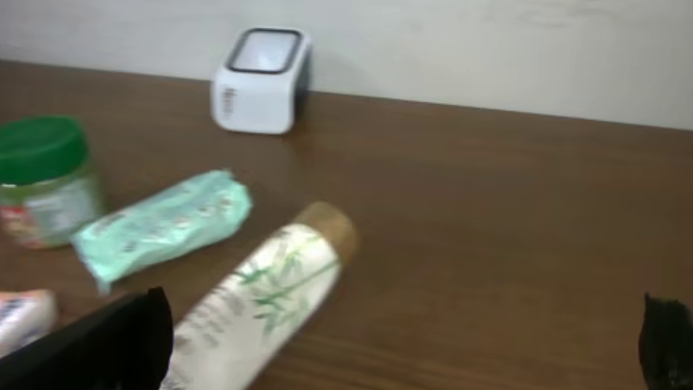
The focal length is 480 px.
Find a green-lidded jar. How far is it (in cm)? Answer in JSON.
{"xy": [33, 154], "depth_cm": 32.6}
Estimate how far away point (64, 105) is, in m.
0.59
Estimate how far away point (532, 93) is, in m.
0.61
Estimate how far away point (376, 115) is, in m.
0.60
